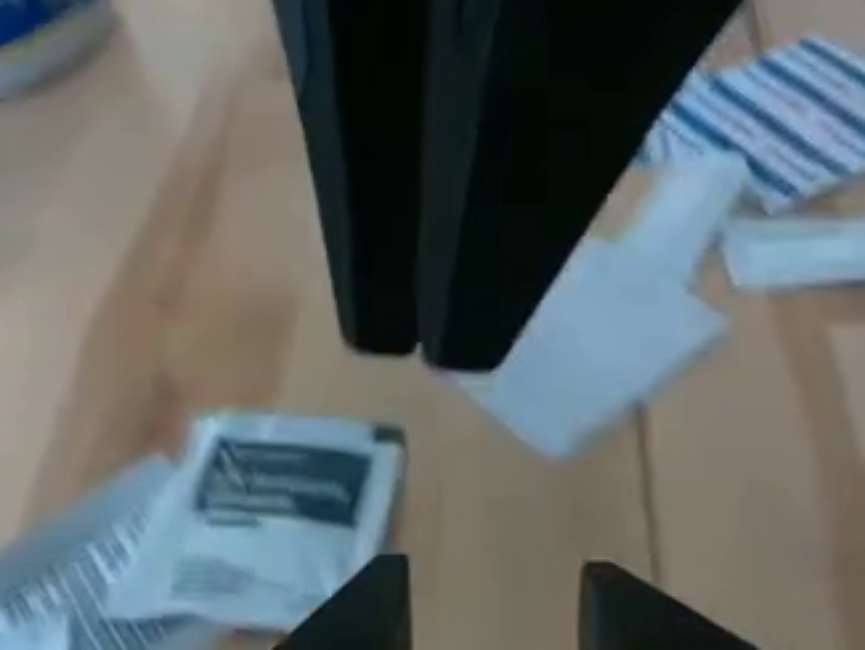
Operator: Which way must you shift to be aligned with the plain white packet at (271, 516): left or right?
Robot: left
Operator: How far away along the pointing direction is the plain white packet at (271, 516) from the gripper fingertips (mm)? Roughly is fine. Digits only.
Robot: 70
